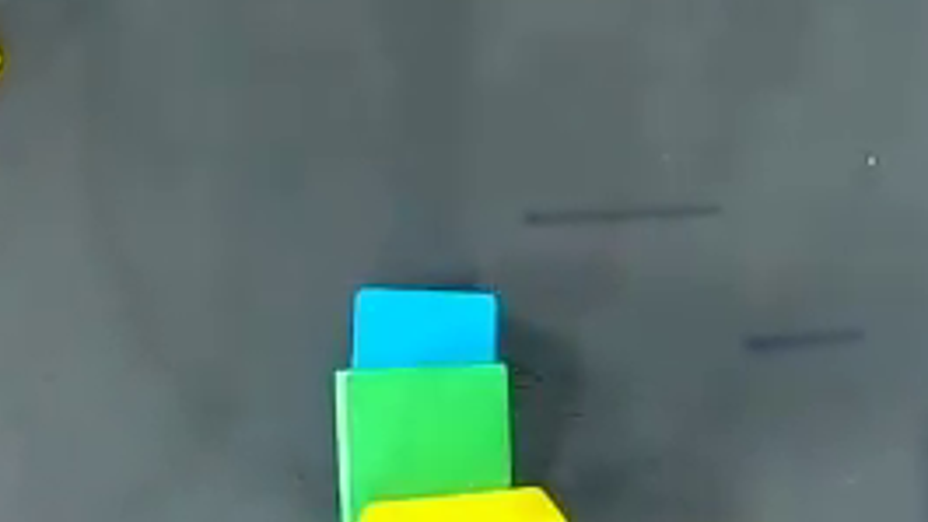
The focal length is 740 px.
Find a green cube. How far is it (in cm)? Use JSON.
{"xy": [425, 432], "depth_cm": 12.5}
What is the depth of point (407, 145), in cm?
18.7
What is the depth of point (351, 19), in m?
0.190
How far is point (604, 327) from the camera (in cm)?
18.5
